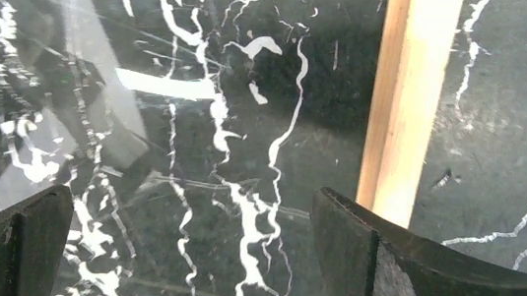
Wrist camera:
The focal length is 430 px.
the pane near x=130, y=57 along-axis offset from fingertips: 8 cm
left or right from the gripper to the pane near x=130, y=57: left
